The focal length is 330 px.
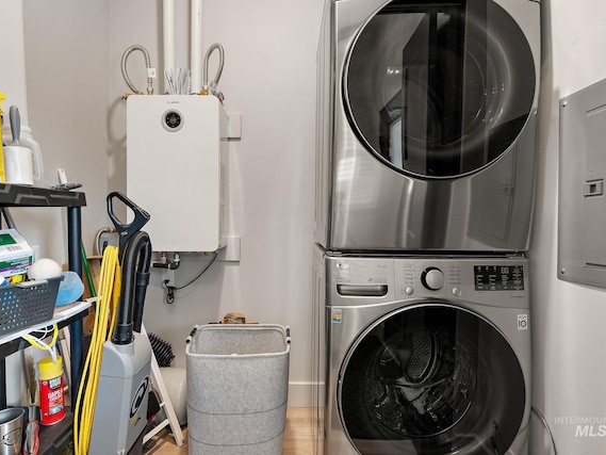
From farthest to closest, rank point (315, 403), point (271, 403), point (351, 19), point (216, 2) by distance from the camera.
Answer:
point (216, 2) → point (315, 403) → point (271, 403) → point (351, 19)

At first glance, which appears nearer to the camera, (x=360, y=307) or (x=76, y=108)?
(x=360, y=307)

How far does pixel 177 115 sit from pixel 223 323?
3.08 feet

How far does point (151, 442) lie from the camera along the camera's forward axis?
4.56ft

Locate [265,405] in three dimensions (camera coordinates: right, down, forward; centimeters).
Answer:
(-13, 62, 115)

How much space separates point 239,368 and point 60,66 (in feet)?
4.44

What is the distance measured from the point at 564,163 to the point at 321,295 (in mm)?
799

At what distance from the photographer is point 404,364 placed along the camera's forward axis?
1.04m

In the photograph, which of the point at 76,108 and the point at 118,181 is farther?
the point at 118,181

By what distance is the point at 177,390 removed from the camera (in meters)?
1.46

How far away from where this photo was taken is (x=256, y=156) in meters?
1.69

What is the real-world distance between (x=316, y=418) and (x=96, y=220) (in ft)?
4.36

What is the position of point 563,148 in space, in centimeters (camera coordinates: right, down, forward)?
(72, -22, 94)

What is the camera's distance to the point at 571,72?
0.92m

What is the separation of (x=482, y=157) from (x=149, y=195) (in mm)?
1240

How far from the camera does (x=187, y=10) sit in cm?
163

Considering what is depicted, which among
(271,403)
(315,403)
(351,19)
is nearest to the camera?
(351,19)

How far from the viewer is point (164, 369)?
1578 mm

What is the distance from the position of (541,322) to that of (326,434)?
736mm

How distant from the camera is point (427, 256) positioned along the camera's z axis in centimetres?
106

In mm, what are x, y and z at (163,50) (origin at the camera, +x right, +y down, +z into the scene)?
(-695, -879, 1609)

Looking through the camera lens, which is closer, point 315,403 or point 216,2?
point 315,403

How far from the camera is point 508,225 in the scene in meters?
1.05
